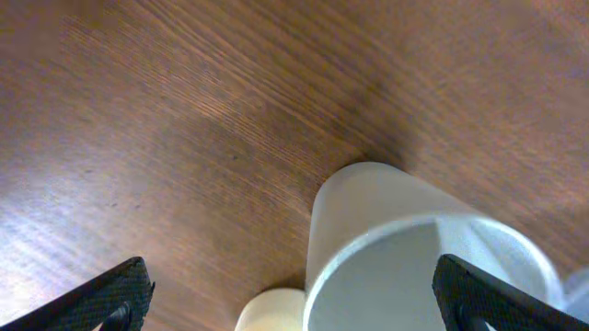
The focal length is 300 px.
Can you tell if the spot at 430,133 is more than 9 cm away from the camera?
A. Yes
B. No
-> A. Yes
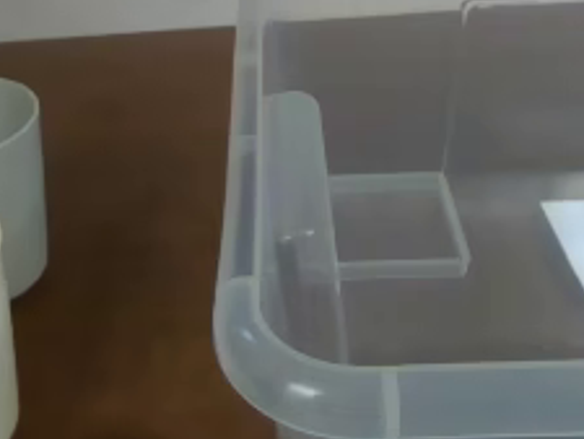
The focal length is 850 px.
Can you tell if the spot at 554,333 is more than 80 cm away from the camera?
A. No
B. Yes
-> A. No
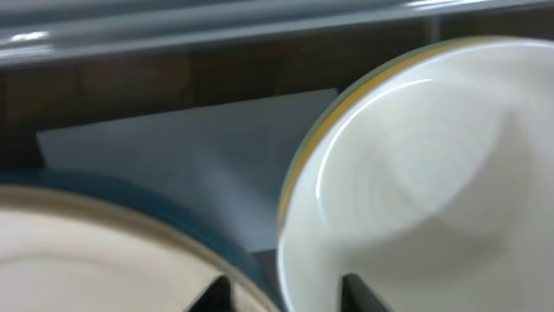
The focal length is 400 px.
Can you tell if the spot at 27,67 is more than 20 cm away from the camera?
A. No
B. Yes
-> A. No
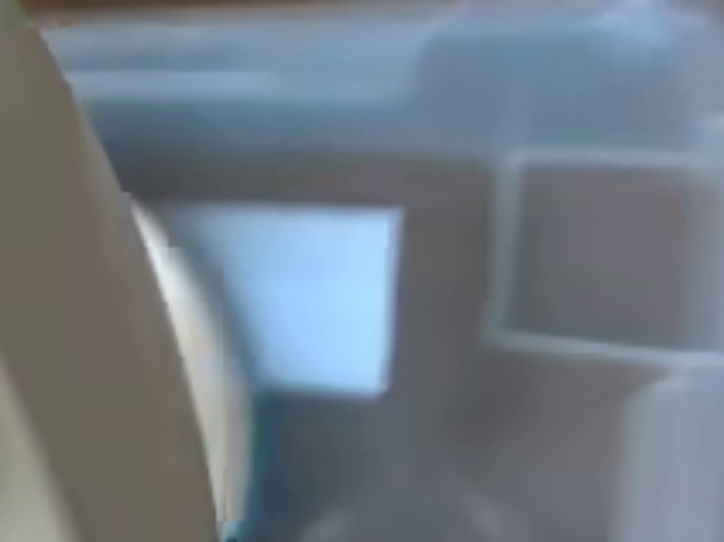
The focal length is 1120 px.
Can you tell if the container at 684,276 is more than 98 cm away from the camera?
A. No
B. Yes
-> A. No
